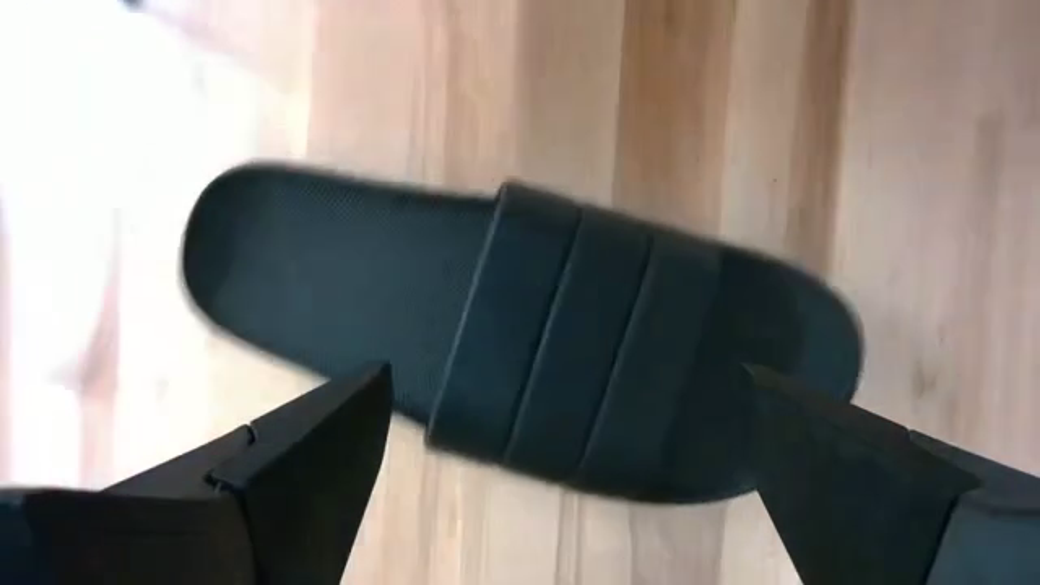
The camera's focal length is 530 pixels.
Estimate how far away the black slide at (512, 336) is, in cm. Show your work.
Real span ≈ 10.1 cm
Edge pixels: (477, 457), (554, 195)
Span in pixels = √((554 - 477)² + (457 - 195)²) = 273 px
Distance = focal length × real span / span in pixels = 530 × 10.1 / 273 = 19.6 cm
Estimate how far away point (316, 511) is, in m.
0.075
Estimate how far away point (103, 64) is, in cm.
23.9
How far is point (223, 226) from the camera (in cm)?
22.1
